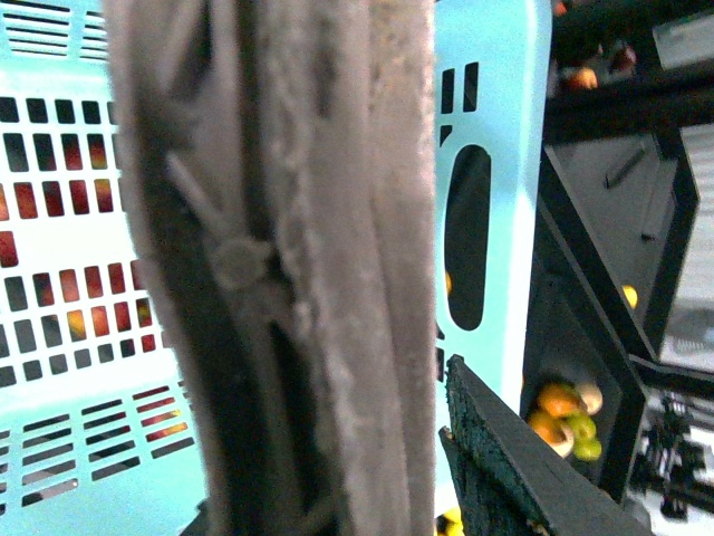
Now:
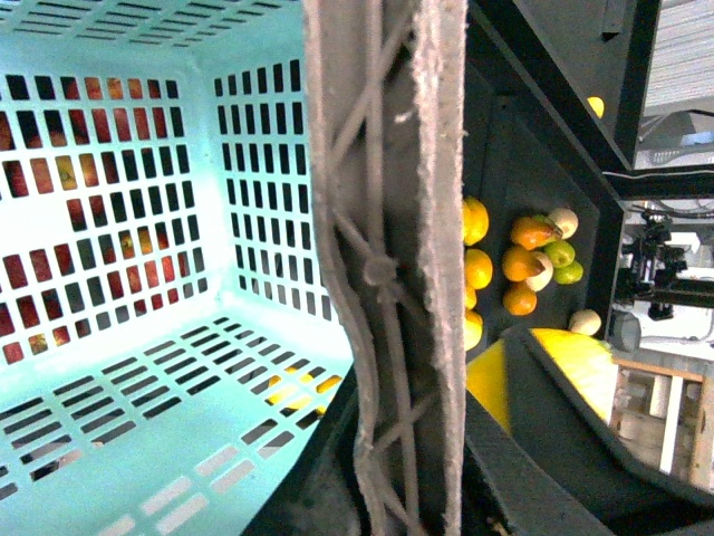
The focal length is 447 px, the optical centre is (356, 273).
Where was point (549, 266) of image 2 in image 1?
[570, 437]
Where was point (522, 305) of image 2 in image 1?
hidden
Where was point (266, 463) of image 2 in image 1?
out of view
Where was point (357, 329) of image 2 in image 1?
moved
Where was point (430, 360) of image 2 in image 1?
on the gripper
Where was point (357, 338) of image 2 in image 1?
moved
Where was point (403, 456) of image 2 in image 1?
moved
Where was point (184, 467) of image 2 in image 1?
out of view
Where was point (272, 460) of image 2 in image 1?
out of view
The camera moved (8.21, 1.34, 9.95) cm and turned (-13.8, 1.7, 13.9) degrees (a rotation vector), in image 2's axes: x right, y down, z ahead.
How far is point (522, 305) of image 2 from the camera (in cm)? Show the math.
Match in image 1: hidden, so can't triangulate
Estimated depth ≈ 96.8 cm
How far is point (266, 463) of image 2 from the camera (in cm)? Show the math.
Match in image 1: out of view, so can't triangulate
Estimated depth ≈ 23.0 cm
